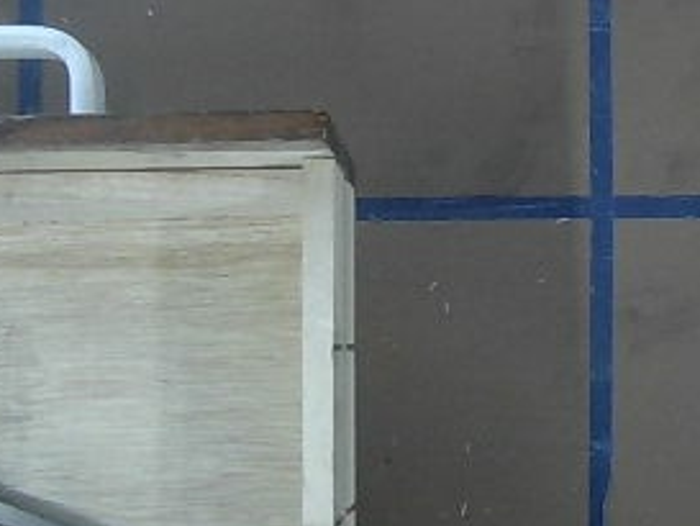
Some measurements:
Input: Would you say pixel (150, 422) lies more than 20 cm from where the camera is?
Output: Yep
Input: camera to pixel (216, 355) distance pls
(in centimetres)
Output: 40.1 cm
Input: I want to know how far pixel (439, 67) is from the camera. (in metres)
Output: 0.512 m
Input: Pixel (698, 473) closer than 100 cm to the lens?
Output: Yep
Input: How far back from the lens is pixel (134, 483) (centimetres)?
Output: 40.0 cm
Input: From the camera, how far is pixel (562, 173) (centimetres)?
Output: 50.7 cm
